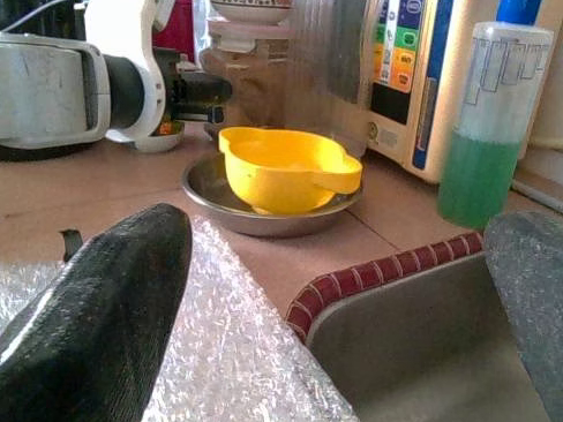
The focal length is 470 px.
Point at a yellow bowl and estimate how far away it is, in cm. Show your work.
Pixel: (283, 171)
Endpoints: (226, 168), (360, 177)
Span in pixels = sqrt((360 - 226)^2 + (177 - 168)^2) = 134 px
Physical span ≈ 11.0 cm
Distance from the camera = focal length * physical span / span in pixels = 470 * 11.0 / 134 = 38.6 cm
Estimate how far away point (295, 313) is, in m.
0.30
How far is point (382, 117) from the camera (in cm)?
49.9
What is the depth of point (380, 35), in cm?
48.3
